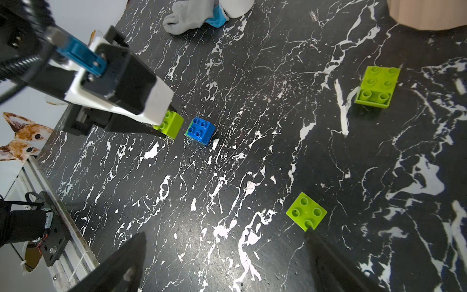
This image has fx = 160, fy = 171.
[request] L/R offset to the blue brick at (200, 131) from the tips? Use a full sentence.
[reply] The left-right offset of the blue brick at (200, 131) with respect to the end effector is 4.7 cm left.
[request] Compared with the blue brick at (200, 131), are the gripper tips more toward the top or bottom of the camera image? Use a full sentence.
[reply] The gripper tips are closer to the bottom edge than the blue brick at (200, 131).
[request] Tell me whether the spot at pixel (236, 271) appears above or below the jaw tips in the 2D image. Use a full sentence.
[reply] In the 2D image, the spot at pixel (236, 271) is below the jaw tips.
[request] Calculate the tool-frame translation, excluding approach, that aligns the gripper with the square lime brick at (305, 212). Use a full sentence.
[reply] Aligning the claw with the square lime brick at (305, 212) in the gripper frame takes 8.9 cm right and 5.8 cm down.
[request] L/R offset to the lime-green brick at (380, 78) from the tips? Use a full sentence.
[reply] The left-right offset of the lime-green brick at (380, 78) with respect to the end effector is 18.3 cm right.
